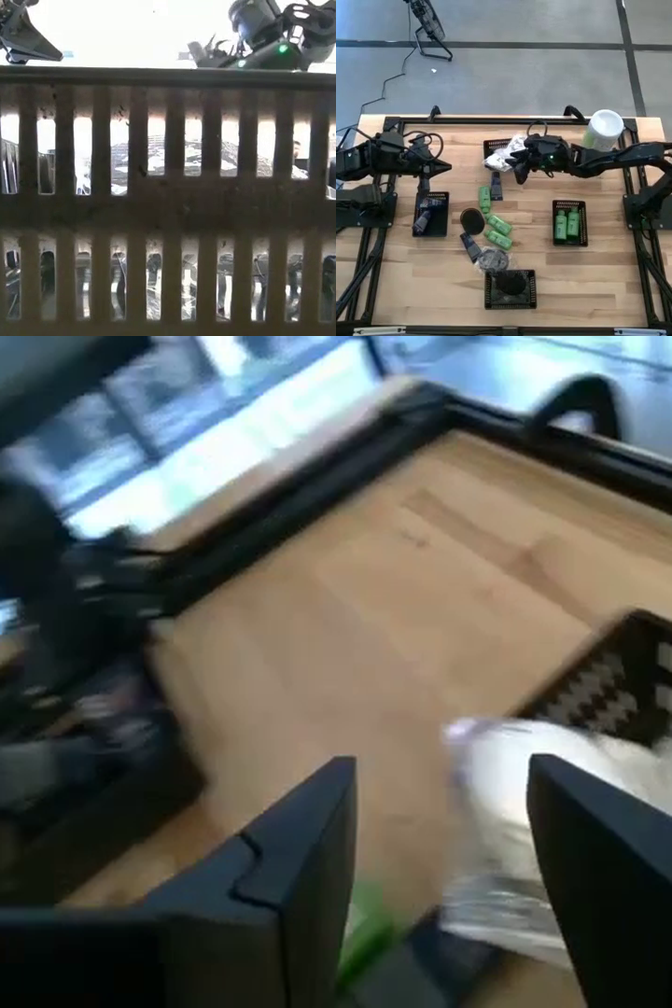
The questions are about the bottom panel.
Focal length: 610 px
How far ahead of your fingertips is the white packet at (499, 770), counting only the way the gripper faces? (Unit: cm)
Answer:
approximately 8.7 centimeters
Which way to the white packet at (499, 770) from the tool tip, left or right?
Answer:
right
